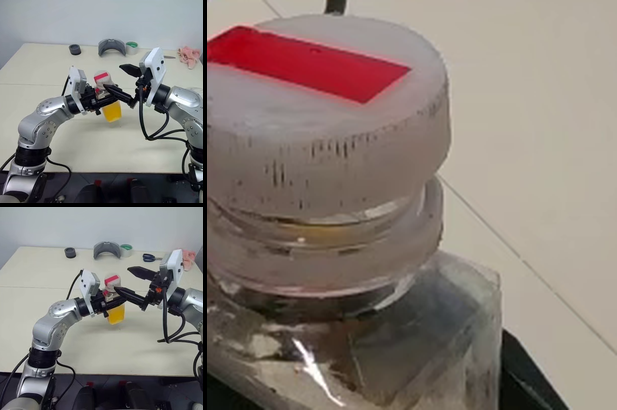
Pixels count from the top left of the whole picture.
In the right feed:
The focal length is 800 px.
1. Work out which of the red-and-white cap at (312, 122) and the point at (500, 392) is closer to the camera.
red-and-white cap at (312, 122)
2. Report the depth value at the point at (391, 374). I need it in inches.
4.6
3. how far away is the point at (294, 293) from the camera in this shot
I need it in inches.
4.6
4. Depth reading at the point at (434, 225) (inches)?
4.9
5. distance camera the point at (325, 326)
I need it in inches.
4.7
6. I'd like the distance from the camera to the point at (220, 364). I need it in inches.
4.8
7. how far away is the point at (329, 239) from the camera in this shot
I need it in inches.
4.5
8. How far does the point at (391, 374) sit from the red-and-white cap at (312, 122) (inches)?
1.5
